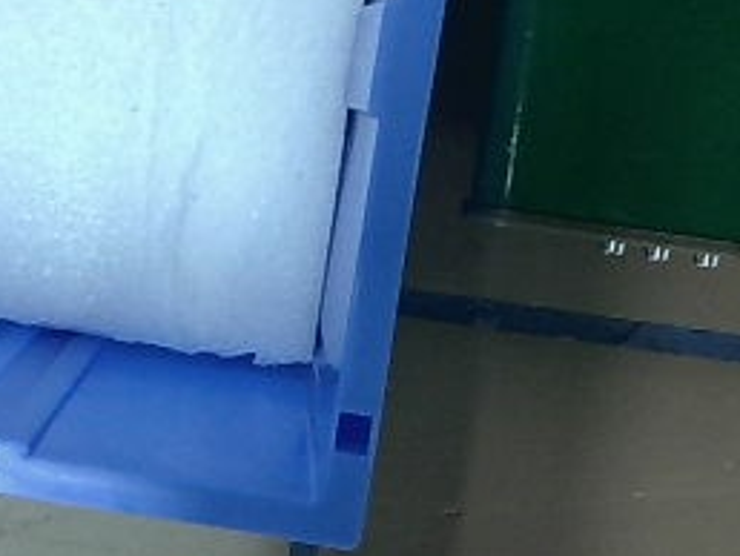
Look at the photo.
How far away does the spot at x=448, y=454 sit from the point where this was shot, in mm? Answer: 482 millimetres
Depth estimate for the spot at x=250, y=434, please. Report lengths in mm. Answer: 381 millimetres
Identify the one closer to the camera: the spot at x=511, y=437 or the spot at x=425, y=67. Answer: the spot at x=425, y=67
I'm checking: the spot at x=405, y=351 further than 340 millimetres from the camera? Write 1 for yes and 0 for no. Answer: 1
